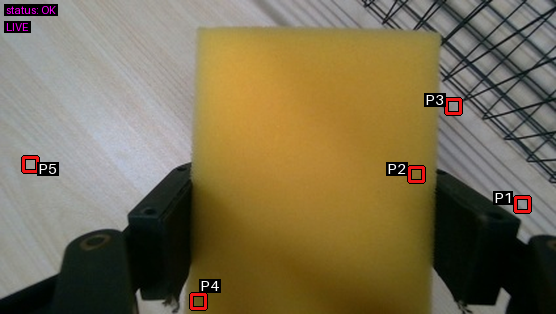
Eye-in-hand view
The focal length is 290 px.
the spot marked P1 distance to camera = 0.130 m
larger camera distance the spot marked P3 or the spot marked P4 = The spot marked P3
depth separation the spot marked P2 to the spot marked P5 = 0.073 m
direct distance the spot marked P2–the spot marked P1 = 0.096 m
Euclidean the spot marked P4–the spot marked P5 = 0.132 m
